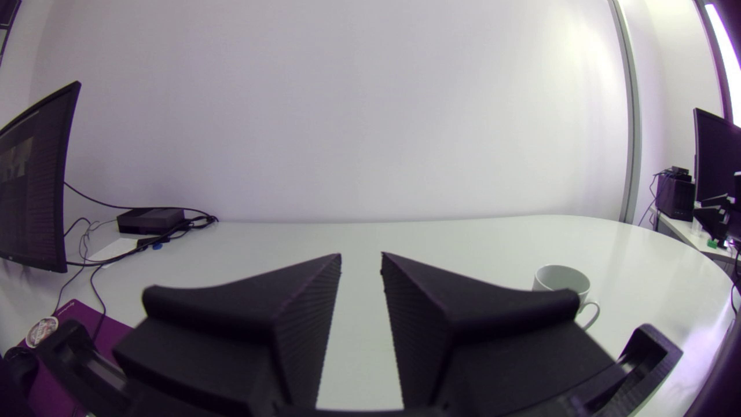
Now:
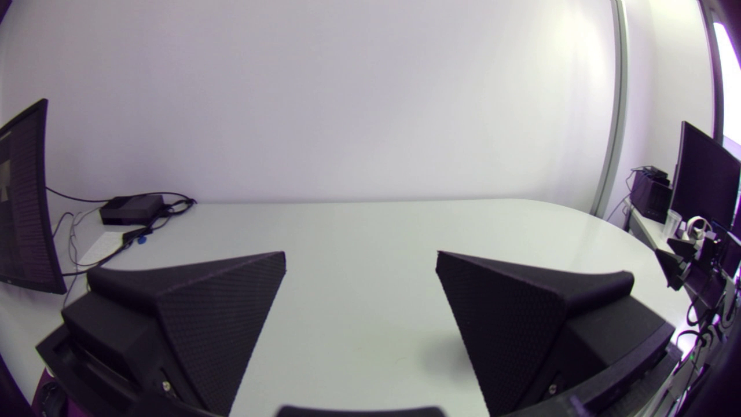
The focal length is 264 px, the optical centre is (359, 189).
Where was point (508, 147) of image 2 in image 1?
[532, 160]
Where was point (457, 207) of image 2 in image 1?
[487, 222]
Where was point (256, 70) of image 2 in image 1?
[283, 88]
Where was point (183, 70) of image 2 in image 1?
[211, 87]
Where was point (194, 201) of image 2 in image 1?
[216, 219]
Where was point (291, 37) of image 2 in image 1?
[316, 57]
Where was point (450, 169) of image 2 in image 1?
[476, 184]
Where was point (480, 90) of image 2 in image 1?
[499, 103]
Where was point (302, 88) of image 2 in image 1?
[327, 105]
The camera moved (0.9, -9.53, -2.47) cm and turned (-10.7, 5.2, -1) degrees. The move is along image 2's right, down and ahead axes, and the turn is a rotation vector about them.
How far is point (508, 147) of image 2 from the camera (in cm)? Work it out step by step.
In image 1: (532, 160)
Lens distortion: too large to triangulate
Depth by eye ≈ 85.2 cm
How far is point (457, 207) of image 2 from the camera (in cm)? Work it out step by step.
In image 1: (487, 222)
Lens distortion: too large to triangulate
Depth by eye ≈ 83.1 cm
